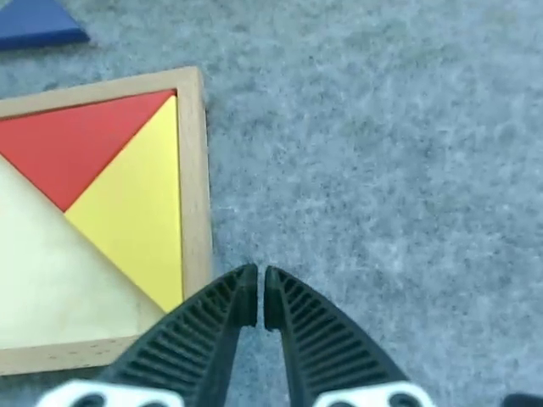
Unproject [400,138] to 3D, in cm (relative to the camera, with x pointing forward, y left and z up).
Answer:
(15.9, -4.9, 2.7)

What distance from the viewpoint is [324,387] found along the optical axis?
0.260 ft

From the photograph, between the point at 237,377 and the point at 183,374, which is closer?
the point at 183,374

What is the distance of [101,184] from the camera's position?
0.518ft

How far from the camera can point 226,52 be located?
180 mm

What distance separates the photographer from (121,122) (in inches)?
6.48

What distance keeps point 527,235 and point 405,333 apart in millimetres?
59

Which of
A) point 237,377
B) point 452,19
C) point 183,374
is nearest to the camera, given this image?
point 183,374

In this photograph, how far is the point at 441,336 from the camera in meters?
0.138

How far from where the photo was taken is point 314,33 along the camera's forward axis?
0.177 metres

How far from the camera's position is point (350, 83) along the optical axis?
0.552ft

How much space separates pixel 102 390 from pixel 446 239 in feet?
0.405

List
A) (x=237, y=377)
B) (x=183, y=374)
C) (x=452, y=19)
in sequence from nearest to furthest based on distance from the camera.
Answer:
1. (x=183, y=374)
2. (x=237, y=377)
3. (x=452, y=19)

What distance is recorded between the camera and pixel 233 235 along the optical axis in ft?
0.515

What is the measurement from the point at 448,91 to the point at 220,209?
108 mm

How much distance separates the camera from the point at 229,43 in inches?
7.13

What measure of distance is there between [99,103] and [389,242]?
13.9 cm

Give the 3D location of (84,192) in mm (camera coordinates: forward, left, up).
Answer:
(158, 81, 5)

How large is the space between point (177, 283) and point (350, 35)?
13.1cm

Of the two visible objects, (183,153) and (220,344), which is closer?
(220,344)

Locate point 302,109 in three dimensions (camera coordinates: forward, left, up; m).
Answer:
(0.168, -0.009, 0.041)

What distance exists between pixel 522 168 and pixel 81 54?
206 millimetres

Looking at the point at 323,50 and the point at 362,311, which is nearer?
the point at 362,311
